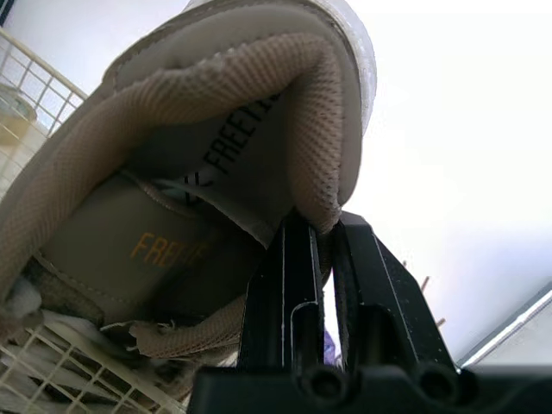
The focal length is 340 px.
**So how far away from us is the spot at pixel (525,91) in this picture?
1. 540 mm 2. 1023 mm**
1

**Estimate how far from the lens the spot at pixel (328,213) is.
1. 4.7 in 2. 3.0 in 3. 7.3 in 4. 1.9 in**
2

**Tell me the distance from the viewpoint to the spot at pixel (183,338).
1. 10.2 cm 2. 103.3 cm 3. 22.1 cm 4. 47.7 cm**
1

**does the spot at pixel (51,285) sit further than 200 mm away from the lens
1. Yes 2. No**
2

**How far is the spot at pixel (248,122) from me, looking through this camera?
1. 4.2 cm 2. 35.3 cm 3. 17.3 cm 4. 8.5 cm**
4

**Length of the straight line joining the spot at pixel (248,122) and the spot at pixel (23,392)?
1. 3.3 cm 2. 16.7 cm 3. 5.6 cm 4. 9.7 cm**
2

